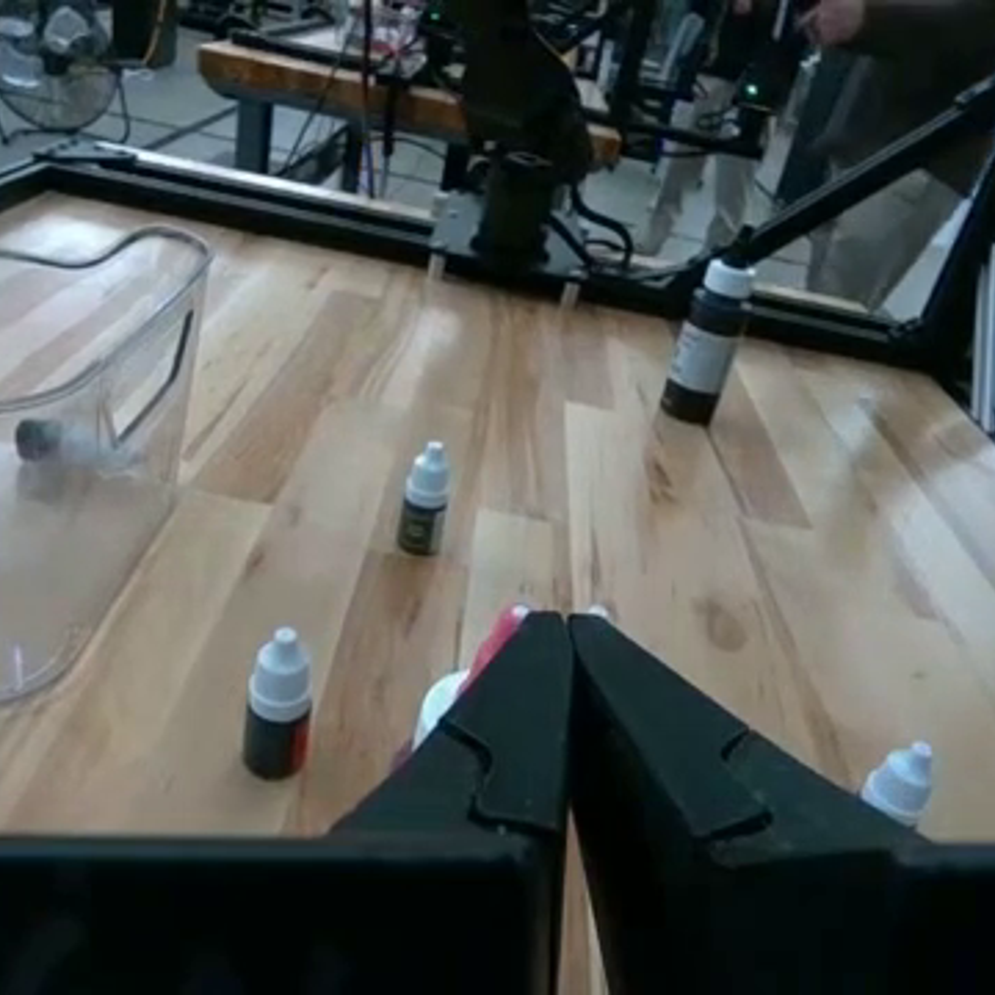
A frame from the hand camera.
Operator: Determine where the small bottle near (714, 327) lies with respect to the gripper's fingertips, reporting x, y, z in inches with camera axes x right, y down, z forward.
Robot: (4.6, -4.9, 16.4)
